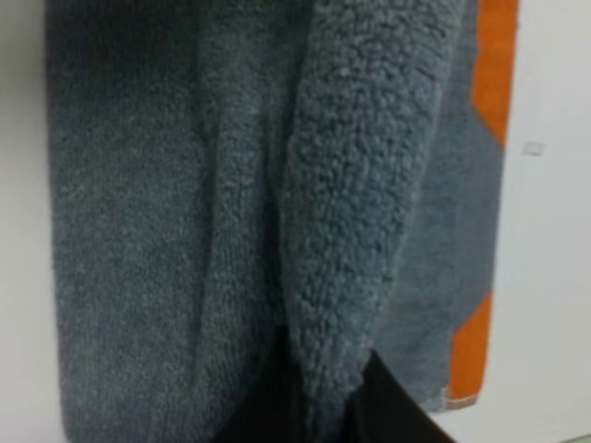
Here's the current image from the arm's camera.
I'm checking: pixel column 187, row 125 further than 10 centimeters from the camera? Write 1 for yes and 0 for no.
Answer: 1
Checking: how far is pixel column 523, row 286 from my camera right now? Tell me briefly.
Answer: 24.8 centimeters from the camera.
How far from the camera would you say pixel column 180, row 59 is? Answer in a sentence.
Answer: That's 18.5 centimeters.
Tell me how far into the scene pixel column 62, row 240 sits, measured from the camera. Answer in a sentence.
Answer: It's roughly 18.9 centimeters from the lens.
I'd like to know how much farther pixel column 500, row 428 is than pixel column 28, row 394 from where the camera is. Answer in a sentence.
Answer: My estimate is 6.1 centimeters.
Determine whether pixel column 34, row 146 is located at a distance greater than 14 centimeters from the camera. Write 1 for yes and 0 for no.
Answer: 1
